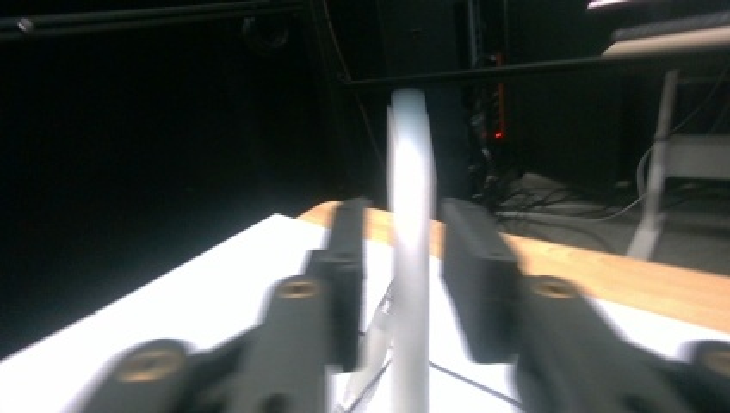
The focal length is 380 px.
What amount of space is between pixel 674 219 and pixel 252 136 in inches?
64.44

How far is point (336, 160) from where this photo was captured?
1351 millimetres

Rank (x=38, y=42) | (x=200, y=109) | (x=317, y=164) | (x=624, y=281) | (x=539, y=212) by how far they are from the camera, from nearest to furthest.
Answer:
(x=624, y=281) → (x=38, y=42) → (x=200, y=109) → (x=317, y=164) → (x=539, y=212)

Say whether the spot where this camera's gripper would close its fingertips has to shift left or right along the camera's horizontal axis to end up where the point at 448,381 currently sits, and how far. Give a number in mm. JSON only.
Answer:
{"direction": "right", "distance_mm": 47}

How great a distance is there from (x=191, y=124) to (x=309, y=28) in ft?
1.568

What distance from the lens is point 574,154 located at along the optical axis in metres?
1.595

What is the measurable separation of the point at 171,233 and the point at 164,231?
19 mm

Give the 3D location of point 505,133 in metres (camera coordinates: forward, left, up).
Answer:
(1.865, -0.700, 0.364)

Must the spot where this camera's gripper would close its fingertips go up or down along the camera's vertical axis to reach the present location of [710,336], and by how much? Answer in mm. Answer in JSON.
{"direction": "down", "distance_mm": 79}

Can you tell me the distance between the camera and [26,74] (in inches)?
30.47

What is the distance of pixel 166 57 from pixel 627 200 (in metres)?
1.763

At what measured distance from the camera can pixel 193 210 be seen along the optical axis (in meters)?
1.054

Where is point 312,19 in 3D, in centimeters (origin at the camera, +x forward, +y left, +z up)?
(116.9, 16.5, 58.5)

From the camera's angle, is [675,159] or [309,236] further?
[675,159]

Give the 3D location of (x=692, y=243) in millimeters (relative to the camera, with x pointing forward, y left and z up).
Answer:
(1331, -1175, -134)

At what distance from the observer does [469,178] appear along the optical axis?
1.637m

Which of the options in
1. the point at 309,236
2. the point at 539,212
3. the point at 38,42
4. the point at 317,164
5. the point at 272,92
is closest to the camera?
the point at 309,236

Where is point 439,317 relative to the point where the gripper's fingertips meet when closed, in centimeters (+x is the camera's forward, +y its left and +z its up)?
(19.3, -5.2, -8.4)

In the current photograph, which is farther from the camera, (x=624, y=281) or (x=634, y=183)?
(x=634, y=183)

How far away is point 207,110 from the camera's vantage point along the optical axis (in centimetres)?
106.3

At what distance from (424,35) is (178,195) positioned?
1.044 metres

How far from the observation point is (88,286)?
879 mm

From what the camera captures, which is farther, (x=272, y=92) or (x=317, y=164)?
(x=317, y=164)

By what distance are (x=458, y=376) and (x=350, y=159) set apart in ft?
3.741

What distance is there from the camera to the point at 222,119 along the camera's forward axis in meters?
1.099

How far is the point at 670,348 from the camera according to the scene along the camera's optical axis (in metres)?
0.240

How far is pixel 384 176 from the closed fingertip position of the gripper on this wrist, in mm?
1368
